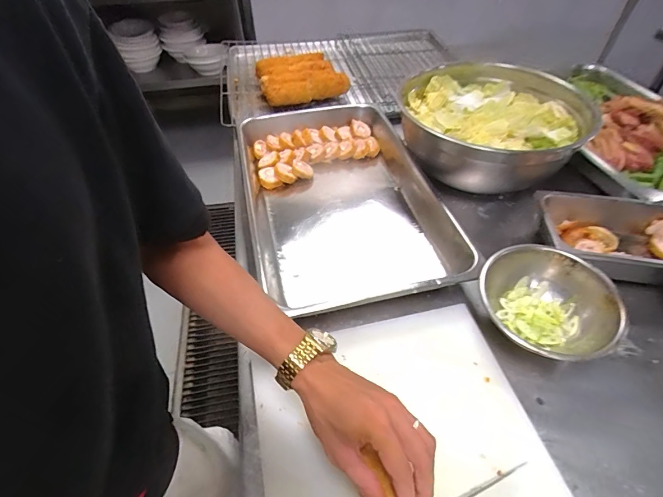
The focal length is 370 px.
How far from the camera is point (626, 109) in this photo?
0.80 m

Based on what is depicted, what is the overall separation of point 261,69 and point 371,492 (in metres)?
1.04

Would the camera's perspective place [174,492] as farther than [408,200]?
No

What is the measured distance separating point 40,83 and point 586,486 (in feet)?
1.93

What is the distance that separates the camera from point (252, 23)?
6.590 ft

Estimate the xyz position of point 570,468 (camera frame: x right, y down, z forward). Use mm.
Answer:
(269, 248, 422)

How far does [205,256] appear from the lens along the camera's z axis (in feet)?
1.29

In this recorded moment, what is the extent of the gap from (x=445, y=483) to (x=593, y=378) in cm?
25.5

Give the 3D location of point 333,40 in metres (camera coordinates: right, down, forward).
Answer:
(0.006, -0.713, 1.282)

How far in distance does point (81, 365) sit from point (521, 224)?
27.22 inches

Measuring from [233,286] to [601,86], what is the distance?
1.13 metres

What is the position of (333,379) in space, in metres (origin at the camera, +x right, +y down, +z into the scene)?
(0.002, 0.129, 0.370)

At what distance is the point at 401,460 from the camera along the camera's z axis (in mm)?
322

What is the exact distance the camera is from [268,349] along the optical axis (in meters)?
0.38

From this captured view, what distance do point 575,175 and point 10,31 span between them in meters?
0.88

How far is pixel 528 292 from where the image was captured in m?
0.56

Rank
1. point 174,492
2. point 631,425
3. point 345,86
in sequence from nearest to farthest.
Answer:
point 174,492
point 631,425
point 345,86

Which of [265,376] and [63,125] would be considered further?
[265,376]

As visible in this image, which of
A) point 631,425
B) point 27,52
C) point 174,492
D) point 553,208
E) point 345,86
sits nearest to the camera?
point 27,52

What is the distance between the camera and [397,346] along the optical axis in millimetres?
518

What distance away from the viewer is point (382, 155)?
853 mm

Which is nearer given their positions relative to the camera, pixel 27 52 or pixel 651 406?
pixel 27 52

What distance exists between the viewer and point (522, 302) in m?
0.56
